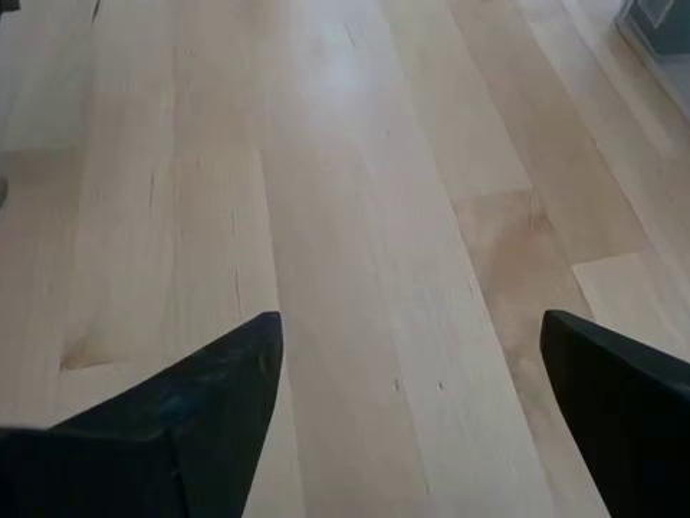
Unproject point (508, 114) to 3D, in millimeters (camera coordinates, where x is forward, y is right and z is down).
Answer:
(274, 98, -87)

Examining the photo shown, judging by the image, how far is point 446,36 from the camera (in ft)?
1.016

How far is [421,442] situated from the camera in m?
0.185

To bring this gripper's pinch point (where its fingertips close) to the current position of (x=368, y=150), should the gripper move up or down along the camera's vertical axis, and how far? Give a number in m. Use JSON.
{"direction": "up", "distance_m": 0.079}

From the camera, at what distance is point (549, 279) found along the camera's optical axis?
0.220m

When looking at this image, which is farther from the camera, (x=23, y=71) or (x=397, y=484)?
(x=23, y=71)

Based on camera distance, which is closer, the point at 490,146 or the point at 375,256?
the point at 375,256

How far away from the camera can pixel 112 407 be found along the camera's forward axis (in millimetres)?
65

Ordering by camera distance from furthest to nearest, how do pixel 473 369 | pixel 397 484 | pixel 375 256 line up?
pixel 375 256 > pixel 473 369 > pixel 397 484

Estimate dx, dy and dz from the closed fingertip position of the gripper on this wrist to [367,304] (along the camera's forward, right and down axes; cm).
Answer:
(10.6, -0.5, 0.2)

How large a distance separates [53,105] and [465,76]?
25.0cm

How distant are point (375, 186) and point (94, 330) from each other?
15.1 cm

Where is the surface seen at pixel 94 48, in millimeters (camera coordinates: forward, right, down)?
(306, -162, -137)

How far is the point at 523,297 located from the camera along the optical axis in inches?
8.47

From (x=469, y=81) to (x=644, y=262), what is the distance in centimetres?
14.9

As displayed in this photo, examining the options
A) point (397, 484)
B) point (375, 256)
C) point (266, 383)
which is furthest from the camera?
point (375, 256)

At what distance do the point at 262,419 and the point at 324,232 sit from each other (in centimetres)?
15.0

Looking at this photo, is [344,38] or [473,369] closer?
[473,369]

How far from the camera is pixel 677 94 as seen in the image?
10.82 inches

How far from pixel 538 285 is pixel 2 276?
0.834ft

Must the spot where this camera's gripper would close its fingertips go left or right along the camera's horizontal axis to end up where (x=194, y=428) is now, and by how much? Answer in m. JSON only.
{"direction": "left", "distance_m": 0.036}

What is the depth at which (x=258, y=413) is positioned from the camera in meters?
0.088

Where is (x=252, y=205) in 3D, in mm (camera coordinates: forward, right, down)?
(243, -48, -28)

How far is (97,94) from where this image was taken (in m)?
0.285

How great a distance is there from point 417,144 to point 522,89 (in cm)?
8.3

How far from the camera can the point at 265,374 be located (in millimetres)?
92

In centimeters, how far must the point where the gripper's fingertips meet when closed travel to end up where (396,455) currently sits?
9.5
